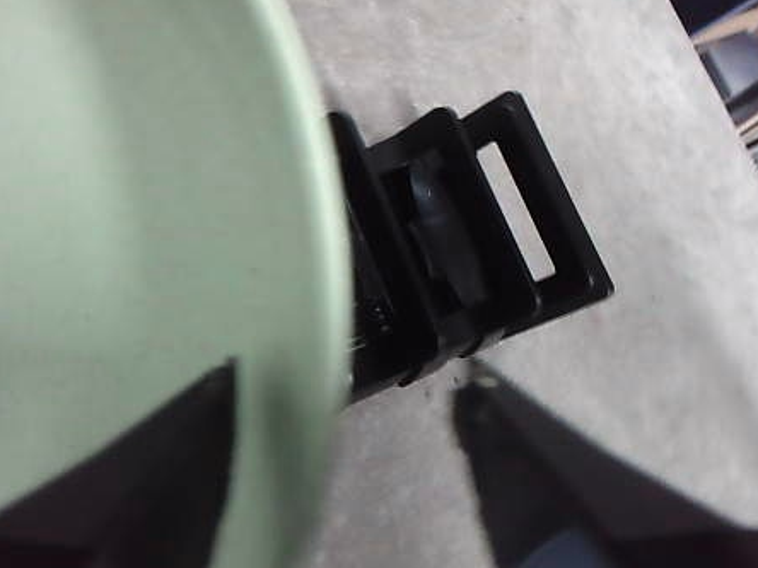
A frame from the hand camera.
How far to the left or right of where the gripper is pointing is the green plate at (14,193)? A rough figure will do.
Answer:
8 cm left
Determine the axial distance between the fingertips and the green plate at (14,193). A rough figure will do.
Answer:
approx. 6 cm
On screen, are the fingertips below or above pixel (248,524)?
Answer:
above
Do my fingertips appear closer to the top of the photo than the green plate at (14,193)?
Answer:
no
